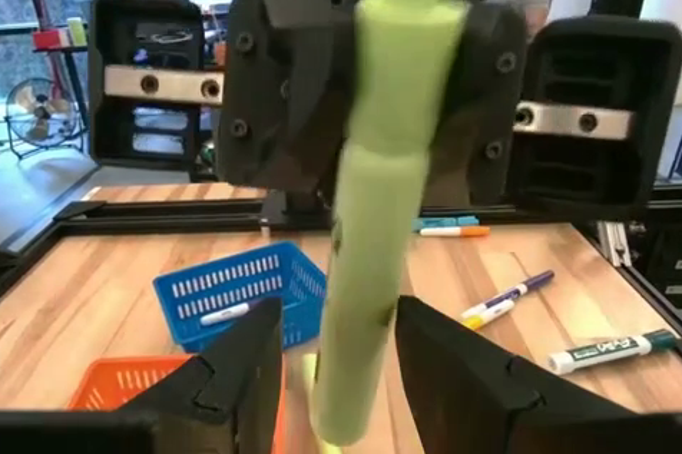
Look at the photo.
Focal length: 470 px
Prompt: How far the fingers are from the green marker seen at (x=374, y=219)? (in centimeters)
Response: 2.7

